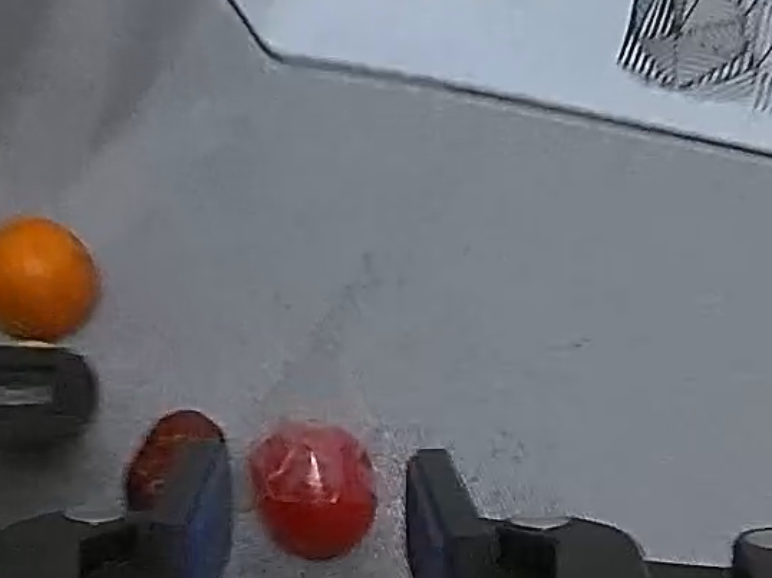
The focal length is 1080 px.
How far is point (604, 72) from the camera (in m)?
0.404
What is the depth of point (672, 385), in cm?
28.7
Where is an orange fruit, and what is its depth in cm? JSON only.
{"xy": [38, 277], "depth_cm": 31.6}
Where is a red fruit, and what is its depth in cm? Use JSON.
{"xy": [309, 472], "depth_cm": 25.2}
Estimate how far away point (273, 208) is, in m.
0.365
